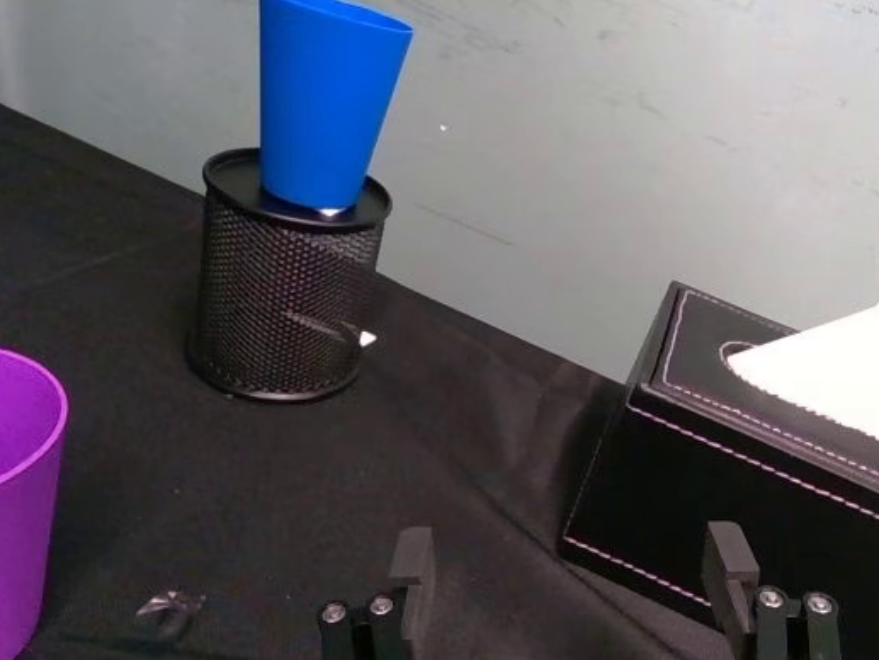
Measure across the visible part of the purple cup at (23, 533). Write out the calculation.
Real size ≈ 8.6 cm
Endpoints: (23, 356), (23, 648)
Apparent size = 648 - 356 = 292 px
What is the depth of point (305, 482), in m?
0.285
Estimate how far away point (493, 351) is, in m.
0.423
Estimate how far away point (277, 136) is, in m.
0.279
